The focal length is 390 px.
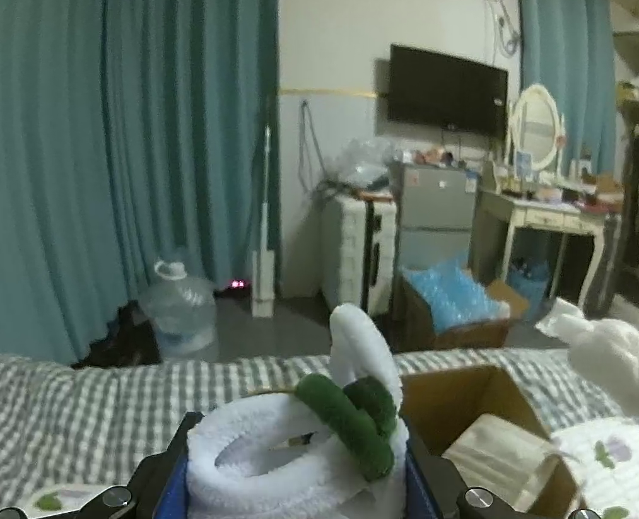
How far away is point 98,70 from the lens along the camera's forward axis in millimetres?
1618

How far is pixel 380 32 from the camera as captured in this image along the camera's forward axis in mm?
1838

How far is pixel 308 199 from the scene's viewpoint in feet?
6.859

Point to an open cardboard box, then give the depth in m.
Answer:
(482, 399), 0.319 m

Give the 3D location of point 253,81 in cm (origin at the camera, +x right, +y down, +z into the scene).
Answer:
(-33.4, -96.7, 192.1)

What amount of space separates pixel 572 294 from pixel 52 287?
283.3cm

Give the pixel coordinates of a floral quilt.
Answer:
(633,481)

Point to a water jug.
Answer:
[179,311]

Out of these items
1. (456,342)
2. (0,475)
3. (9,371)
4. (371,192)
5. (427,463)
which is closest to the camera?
(427,463)

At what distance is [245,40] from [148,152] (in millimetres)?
796

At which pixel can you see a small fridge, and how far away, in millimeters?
(431, 216), 1791 millimeters

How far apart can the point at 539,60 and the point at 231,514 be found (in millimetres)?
2643

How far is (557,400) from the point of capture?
0.436m

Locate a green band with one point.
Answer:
(299, 462)

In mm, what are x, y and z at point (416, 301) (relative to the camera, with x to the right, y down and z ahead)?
(409, 171, 1611)

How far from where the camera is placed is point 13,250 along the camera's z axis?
3.294ft

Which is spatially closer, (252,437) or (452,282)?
(252,437)

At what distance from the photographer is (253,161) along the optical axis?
2.057 meters

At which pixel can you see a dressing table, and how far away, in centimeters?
(545, 216), 181.0 centimeters

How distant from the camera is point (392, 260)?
5.952ft

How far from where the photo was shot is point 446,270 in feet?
5.145

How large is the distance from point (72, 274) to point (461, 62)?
2205 mm
